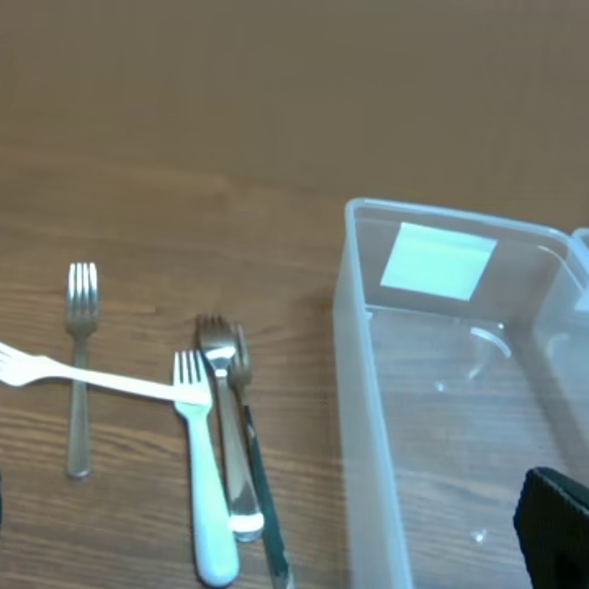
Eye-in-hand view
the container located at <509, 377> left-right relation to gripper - right
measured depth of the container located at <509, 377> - 43.4 centimeters
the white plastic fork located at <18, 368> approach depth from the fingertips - 23.2 centimeters
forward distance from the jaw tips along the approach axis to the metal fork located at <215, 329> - 29.1 centimeters
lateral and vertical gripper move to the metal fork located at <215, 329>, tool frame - left by 3.6 centimeters, then down by 13.4 centimeters
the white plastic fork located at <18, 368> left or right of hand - left
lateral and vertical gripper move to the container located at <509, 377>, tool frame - right by 20.3 centimeters, then down by 17.8 centimeters
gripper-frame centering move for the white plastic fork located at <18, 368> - left by 16.6 centimeters, then down by 13.1 centimeters
